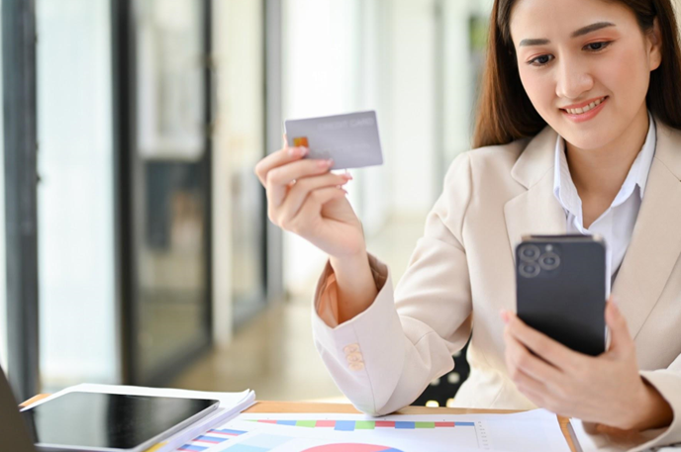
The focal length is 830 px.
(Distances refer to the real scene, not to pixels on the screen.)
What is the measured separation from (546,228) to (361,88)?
6635 mm

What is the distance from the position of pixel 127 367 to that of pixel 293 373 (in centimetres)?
75

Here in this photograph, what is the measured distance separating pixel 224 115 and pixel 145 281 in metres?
1.10

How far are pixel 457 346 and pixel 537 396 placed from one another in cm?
47

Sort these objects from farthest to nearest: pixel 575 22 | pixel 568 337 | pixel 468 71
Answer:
pixel 468 71 > pixel 575 22 > pixel 568 337

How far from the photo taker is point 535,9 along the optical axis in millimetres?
1249

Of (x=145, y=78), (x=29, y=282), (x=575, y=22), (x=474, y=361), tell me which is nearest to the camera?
(x=575, y=22)

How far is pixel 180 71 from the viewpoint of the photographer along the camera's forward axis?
3.84m

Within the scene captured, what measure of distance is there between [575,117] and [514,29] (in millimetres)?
174

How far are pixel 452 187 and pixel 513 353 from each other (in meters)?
0.54

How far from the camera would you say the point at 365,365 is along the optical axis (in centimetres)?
114

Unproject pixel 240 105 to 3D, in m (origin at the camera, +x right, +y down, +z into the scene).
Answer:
(-0.58, -0.70, 4.75)

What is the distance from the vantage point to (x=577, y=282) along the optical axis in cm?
89

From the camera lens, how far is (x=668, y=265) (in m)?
1.25

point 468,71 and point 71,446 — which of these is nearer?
point 71,446

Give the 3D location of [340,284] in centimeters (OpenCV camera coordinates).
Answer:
(0, 8, 116)

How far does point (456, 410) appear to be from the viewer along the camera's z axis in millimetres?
1170

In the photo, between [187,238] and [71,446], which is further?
[187,238]

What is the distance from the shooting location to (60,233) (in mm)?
2972

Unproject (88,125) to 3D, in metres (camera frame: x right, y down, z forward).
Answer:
(-0.95, -0.38, 3.12)

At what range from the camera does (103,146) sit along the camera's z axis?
128 inches

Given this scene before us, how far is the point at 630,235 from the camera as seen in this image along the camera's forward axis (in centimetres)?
136

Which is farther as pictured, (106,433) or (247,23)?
(247,23)
